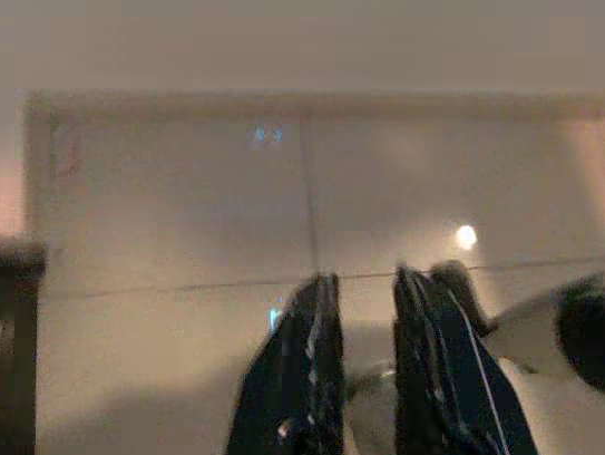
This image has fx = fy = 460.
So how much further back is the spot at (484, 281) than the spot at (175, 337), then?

I'd say 10.5 centimeters.

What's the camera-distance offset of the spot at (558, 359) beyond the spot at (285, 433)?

Just about 37.1 centimeters.

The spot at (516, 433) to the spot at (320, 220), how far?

Estimated: 63.5 centimeters.

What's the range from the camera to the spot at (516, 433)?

6.7 centimeters, roughly.

